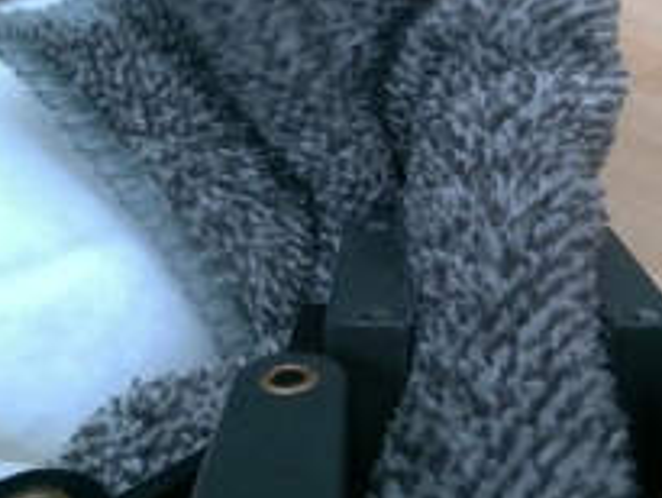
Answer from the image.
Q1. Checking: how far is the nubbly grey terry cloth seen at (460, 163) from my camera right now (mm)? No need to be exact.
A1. 84mm.

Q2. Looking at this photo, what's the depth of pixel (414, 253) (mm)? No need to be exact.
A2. 85mm.

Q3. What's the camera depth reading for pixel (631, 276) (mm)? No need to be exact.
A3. 83mm.

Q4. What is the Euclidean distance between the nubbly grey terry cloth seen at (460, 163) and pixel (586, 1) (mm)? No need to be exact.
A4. 29mm.

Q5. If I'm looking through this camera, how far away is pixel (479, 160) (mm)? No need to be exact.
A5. 83mm.

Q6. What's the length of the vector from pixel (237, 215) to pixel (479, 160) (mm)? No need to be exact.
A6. 49mm.

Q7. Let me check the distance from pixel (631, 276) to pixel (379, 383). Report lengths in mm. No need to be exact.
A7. 34mm.

